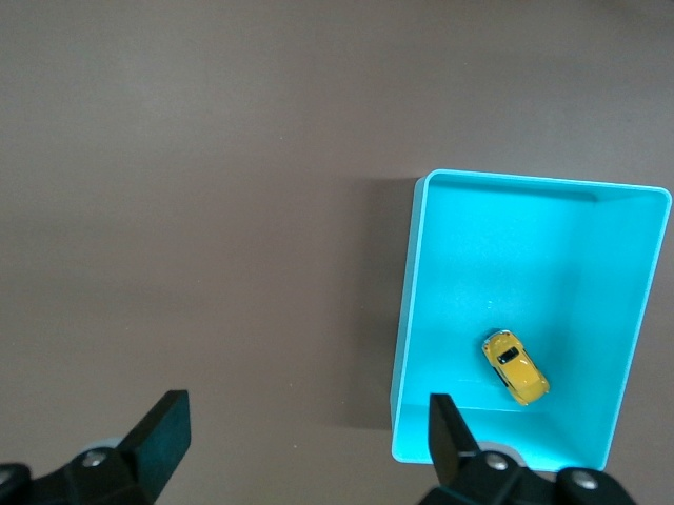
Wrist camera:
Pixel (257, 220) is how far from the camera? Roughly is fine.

49 centimeters

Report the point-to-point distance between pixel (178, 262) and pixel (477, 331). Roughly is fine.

38 centimeters

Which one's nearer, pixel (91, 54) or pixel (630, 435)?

pixel (91, 54)

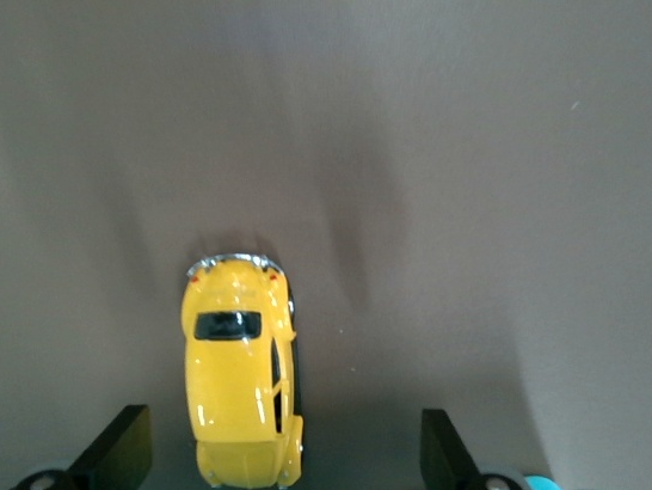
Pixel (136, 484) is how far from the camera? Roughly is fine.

14 centimeters

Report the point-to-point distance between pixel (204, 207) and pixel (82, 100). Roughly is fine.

6 centimeters

